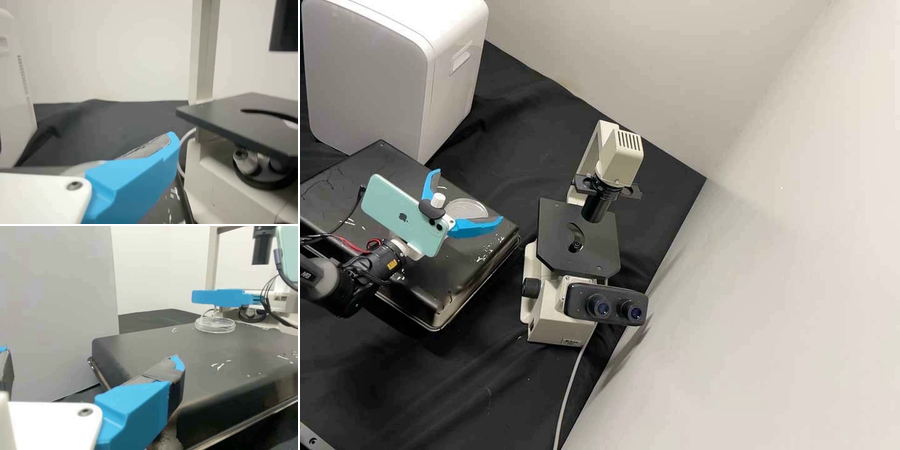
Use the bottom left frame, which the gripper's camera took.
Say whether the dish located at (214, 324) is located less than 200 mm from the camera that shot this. No
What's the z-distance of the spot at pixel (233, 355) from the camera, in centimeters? About 31.7 cm
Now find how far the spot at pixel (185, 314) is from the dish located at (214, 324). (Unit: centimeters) About 72.4 cm
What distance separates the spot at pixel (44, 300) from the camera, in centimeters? About 37.5 cm
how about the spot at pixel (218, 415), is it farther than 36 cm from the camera No
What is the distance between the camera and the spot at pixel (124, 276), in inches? About 47.4 in
